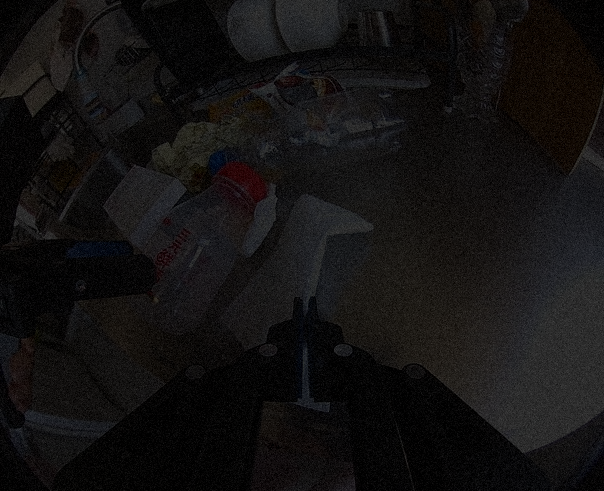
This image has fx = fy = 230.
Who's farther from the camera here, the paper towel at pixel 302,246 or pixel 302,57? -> pixel 302,57
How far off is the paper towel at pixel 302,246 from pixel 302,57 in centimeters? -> 21.4
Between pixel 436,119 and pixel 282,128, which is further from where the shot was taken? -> pixel 436,119
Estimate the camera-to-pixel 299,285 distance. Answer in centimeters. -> 12.1
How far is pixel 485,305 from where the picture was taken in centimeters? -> 10.8
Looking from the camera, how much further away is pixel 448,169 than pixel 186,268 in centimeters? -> 4.0
